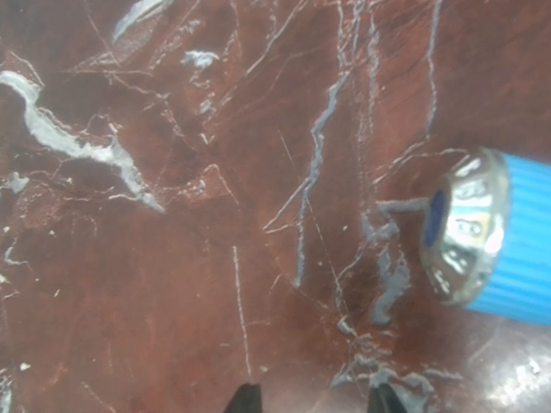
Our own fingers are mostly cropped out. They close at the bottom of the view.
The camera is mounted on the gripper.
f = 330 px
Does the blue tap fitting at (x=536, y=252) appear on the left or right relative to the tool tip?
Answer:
Right.
